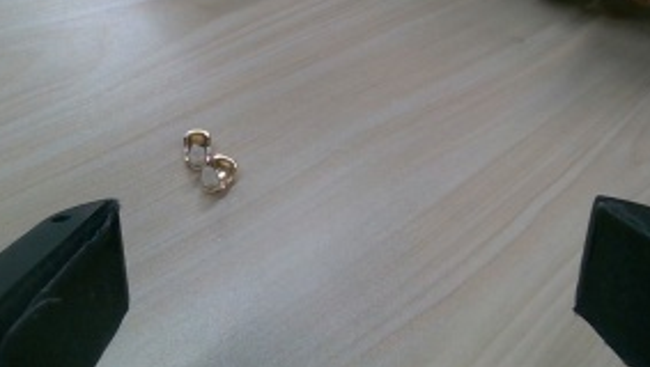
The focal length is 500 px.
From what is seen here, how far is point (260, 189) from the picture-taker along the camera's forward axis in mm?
174

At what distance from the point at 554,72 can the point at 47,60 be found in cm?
22.7

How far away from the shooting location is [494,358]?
152 mm

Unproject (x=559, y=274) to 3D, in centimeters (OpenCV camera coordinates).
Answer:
(8.0, 3.1, 17.4)

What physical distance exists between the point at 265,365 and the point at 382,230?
61mm

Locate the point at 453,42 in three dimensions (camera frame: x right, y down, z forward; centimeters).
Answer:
(6.2, -6.9, 24.5)

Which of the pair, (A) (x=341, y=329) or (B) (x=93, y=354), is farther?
(A) (x=341, y=329)

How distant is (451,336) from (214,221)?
0.273 feet

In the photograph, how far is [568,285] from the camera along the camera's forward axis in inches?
6.77

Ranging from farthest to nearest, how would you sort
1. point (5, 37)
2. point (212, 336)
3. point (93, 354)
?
point (5, 37)
point (212, 336)
point (93, 354)

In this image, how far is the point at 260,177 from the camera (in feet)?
0.582

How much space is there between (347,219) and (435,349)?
5.1 cm

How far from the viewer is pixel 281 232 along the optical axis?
0.165 m

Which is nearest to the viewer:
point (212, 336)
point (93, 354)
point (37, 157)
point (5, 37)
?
point (93, 354)

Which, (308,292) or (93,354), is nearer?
(93,354)

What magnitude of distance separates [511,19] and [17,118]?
0.236m

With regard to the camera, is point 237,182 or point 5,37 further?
point 5,37

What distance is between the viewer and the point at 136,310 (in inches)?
5.58

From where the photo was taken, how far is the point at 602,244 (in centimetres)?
8.9

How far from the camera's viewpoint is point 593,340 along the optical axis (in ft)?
0.529

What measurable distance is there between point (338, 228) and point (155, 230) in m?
0.061

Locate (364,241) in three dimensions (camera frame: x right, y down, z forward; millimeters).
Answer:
(13, 20, 169)

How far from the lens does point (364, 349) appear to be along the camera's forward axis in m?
0.147
